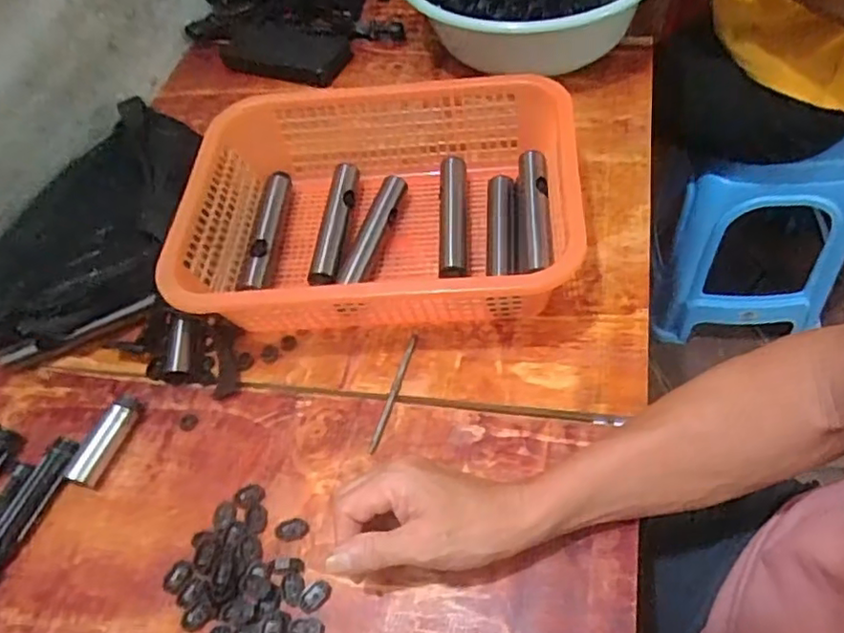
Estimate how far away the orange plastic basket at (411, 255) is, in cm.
57.4
